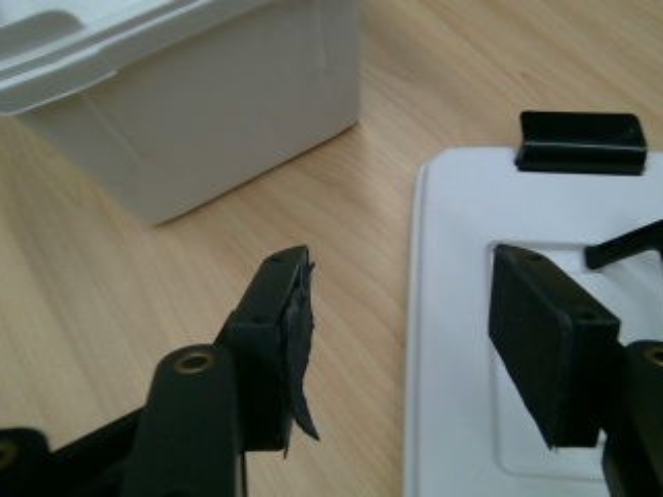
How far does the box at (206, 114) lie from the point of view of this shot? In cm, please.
22.0 cm

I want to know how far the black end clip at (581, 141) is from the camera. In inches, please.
9.5 in

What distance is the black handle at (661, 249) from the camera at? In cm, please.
19.4 cm

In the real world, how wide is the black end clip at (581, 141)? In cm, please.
3.6 cm

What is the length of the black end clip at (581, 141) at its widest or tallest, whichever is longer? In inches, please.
2.5 in

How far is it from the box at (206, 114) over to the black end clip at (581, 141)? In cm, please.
19.5 cm

